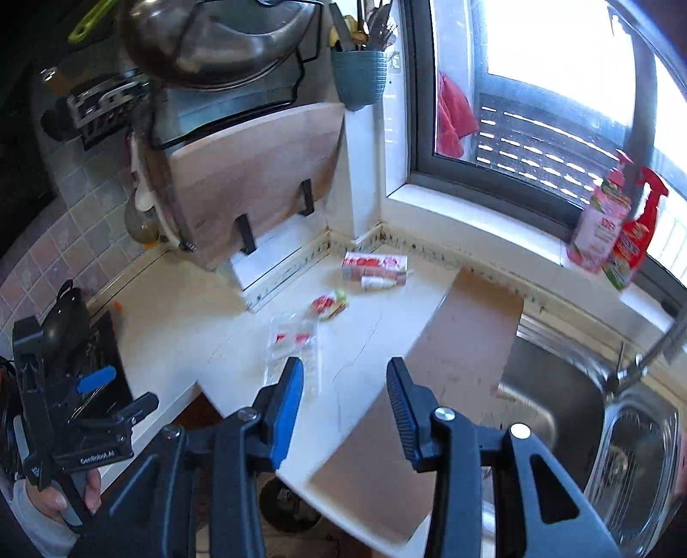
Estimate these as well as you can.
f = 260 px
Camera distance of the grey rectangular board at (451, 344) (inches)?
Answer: 16.9 inches
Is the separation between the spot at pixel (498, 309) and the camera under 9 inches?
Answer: no
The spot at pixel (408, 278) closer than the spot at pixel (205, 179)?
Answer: no
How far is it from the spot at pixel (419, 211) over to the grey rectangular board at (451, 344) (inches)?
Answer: 12.1 inches
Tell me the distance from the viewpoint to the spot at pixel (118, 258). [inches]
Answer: 24.6 inches
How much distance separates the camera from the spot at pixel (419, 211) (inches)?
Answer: 22.1 inches
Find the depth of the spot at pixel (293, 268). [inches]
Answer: 23.5 inches
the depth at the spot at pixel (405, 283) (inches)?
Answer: 21.6 inches
